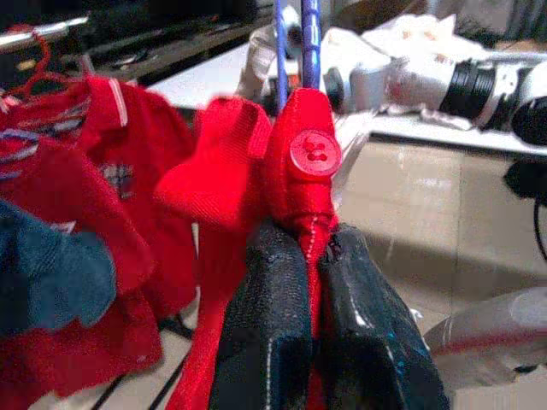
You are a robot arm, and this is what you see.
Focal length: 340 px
<question>Not the length, the width: how wide is the red button at 316,155?</question>
<answer>12 millimeters</answer>
<question>For the log: distance between the red button at 316,155 and the red cloth at 60,187?</question>
<answer>approx 566 millimeters</answer>
